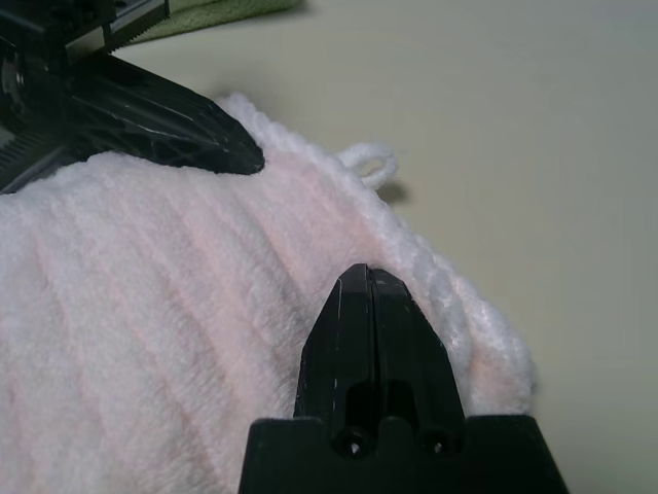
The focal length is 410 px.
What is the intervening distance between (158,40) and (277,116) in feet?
0.372

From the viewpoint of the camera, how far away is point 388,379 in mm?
76

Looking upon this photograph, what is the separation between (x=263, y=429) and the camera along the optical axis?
6.4 centimetres

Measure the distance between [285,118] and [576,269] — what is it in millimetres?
129

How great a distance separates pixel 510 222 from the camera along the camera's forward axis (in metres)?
0.140

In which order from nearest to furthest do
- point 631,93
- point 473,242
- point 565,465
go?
1. point 565,465
2. point 473,242
3. point 631,93

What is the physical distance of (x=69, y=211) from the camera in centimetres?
12.3

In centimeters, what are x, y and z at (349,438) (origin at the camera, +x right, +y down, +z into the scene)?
(0.4, 3.0, 6.4)

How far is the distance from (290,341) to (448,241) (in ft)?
0.218

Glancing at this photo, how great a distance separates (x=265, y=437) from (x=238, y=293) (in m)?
0.046

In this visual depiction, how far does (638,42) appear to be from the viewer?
0.220 meters

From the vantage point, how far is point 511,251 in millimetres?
132

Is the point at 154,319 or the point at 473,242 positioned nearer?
the point at 154,319

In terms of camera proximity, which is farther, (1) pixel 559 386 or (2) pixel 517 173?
(2) pixel 517 173

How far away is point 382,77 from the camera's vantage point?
0.204 metres

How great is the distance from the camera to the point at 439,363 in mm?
80

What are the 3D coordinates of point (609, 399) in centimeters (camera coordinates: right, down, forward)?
(7.2, 3.9, 10.2)

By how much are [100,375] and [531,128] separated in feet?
0.597

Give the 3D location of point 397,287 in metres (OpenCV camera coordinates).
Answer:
(0.019, 0.010, 0.105)

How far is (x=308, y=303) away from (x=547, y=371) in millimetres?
66

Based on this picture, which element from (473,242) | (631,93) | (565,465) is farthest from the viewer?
(631,93)

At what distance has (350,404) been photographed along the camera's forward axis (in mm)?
73
